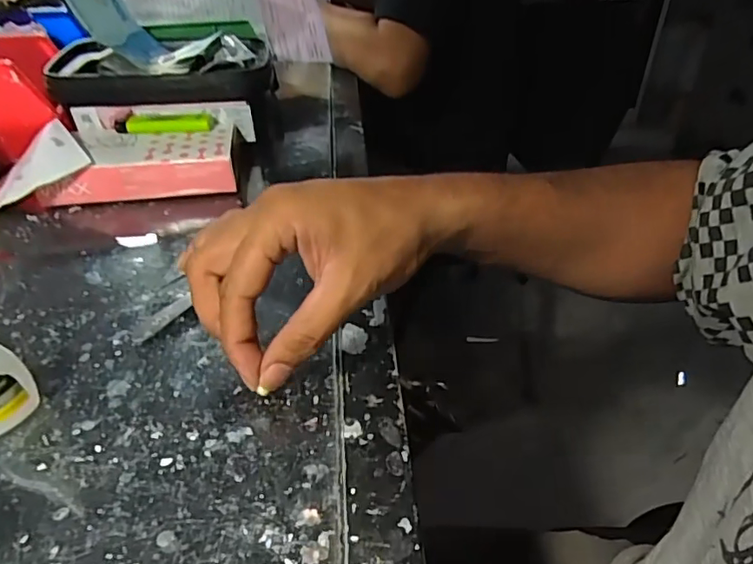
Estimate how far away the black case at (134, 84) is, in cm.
49.7
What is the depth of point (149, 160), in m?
0.441
